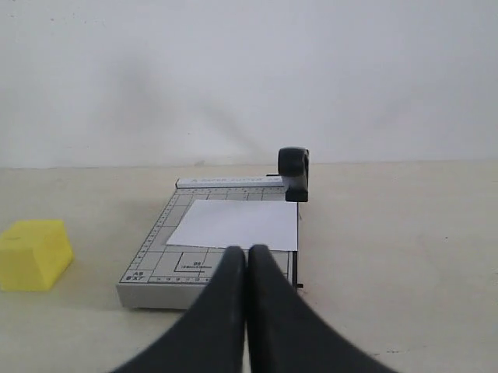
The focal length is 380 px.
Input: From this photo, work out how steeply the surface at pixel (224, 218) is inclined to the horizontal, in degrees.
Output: ~1 deg
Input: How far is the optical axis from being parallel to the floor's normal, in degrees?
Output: ~62 deg
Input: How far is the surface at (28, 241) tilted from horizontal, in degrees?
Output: ~1 deg
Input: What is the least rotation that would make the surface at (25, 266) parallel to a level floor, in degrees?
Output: ~89 deg
